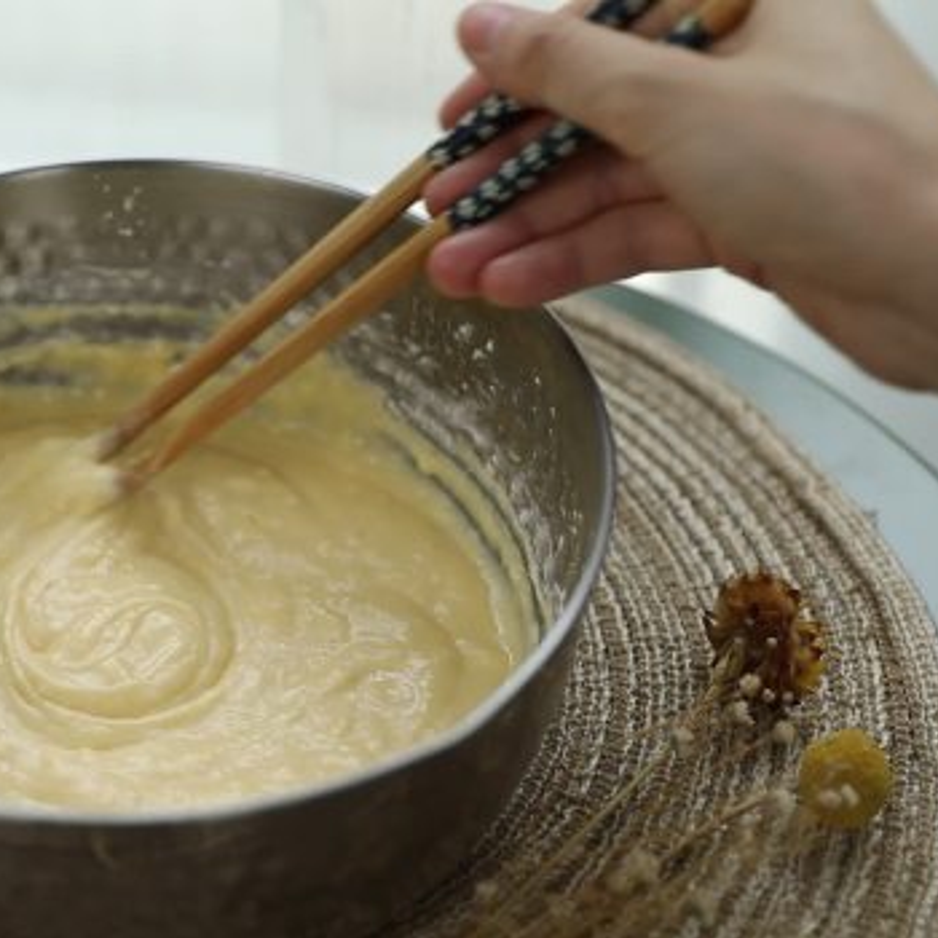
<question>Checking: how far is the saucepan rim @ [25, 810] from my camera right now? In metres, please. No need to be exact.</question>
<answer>Roughly 0.49 m.</answer>
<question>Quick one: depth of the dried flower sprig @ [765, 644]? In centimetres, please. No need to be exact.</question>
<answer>Roughly 58 cm.</answer>
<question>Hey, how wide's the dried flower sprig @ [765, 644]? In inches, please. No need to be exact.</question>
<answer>Roughly 1 in.</answer>
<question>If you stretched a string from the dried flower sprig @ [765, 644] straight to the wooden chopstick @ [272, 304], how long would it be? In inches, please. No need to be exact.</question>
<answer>Roughly 5 in.</answer>
